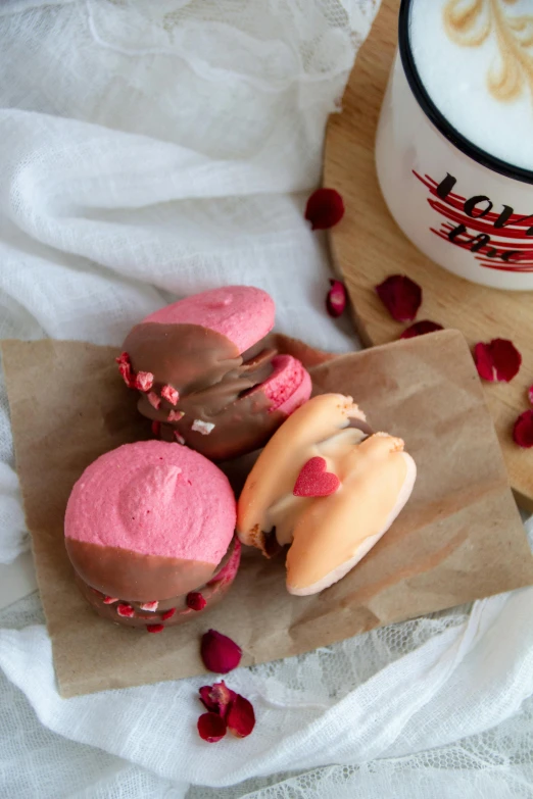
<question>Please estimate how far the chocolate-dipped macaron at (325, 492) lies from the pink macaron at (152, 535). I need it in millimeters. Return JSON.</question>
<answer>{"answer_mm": 44}</answer>
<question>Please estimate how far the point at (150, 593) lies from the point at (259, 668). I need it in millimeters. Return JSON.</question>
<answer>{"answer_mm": 45}</answer>
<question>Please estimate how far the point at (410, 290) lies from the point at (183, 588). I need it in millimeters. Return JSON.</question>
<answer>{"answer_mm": 109}</answer>
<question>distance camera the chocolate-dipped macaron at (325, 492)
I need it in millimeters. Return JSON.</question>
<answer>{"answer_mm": 306}</answer>
